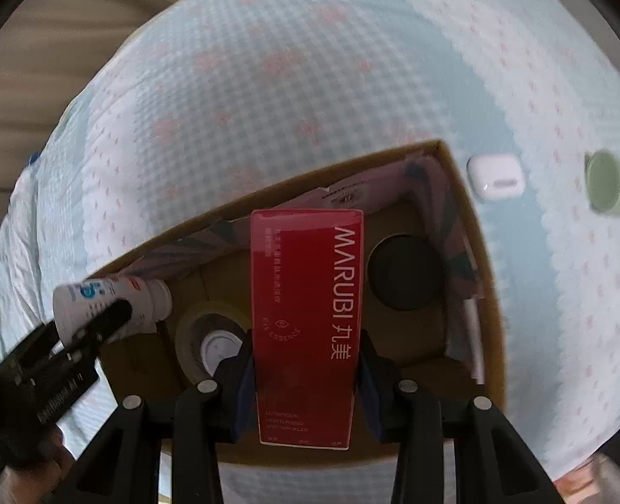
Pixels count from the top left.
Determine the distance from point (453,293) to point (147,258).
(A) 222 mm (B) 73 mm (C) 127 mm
A
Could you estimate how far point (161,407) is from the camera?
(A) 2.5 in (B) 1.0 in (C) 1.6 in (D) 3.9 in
A
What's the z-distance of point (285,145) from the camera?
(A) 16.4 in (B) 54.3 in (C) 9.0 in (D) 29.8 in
C
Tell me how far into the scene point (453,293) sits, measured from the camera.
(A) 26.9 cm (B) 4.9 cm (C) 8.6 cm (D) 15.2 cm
D
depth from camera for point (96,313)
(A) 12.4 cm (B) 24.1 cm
A
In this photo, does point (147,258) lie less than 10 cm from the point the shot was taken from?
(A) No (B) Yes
A
